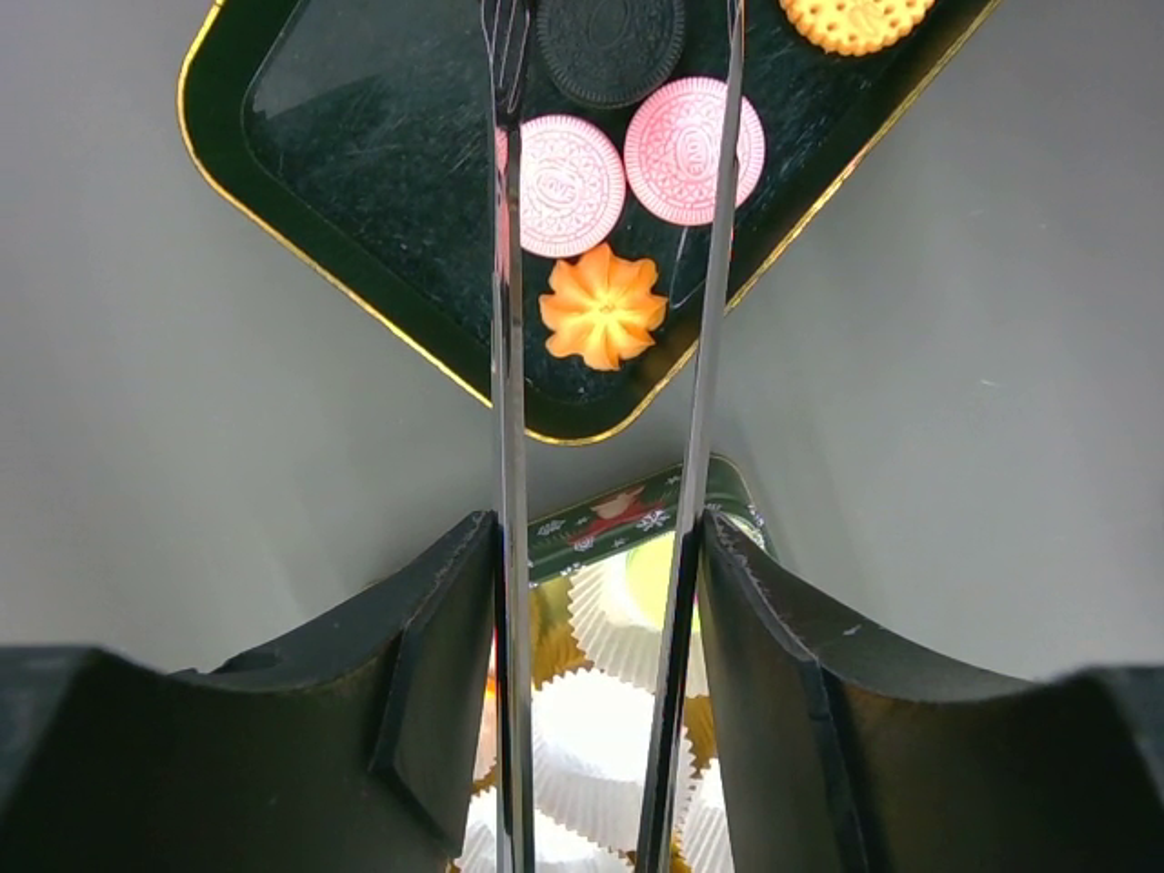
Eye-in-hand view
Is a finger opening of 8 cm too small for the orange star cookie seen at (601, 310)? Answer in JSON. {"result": false}
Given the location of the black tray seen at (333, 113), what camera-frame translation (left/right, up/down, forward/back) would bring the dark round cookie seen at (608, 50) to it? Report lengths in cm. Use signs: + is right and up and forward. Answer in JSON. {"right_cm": -9.2, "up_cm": -0.9, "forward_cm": 2.2}
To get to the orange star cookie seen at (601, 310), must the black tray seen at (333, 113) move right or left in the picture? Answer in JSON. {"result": "right"}
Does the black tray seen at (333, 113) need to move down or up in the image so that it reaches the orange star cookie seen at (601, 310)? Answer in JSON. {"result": "down"}
